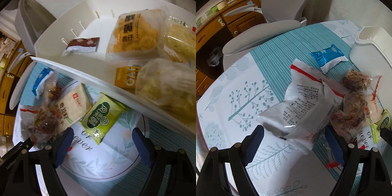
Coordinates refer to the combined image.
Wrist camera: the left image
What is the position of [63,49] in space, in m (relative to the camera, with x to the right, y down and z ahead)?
(-0.097, -0.137, 0.221)

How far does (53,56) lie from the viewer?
0.672ft

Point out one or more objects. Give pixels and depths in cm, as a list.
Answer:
- glossy green pouch (102, 114): 13.8 cm

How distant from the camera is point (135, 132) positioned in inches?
3.80

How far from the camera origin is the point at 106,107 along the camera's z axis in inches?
5.42

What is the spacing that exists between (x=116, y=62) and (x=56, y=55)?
161 millimetres

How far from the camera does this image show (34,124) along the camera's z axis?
0.150m

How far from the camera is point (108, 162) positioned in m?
0.130

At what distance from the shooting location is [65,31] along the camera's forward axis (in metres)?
0.193

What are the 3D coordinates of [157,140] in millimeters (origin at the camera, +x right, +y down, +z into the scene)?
(94, 67, 112)

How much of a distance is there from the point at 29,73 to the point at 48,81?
0.674 ft

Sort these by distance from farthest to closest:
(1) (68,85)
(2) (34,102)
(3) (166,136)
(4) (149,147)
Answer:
1. (2) (34,102)
2. (1) (68,85)
3. (3) (166,136)
4. (4) (149,147)

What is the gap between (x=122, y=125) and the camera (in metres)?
0.139

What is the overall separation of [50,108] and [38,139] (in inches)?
2.79

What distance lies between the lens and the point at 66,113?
0.163 metres

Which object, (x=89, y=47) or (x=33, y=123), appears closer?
(x=33, y=123)

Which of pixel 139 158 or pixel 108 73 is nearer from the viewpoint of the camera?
pixel 139 158
